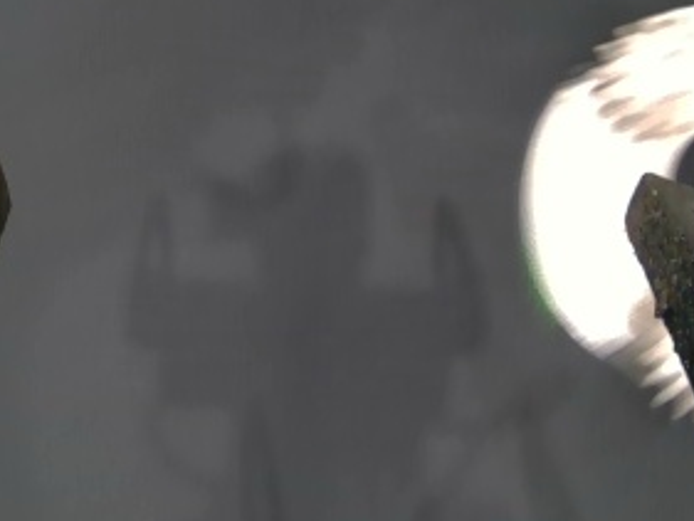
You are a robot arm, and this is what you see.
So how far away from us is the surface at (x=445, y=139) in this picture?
30.4 centimeters
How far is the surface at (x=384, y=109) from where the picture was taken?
30.0 centimeters
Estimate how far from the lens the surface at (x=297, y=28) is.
29.3 centimeters
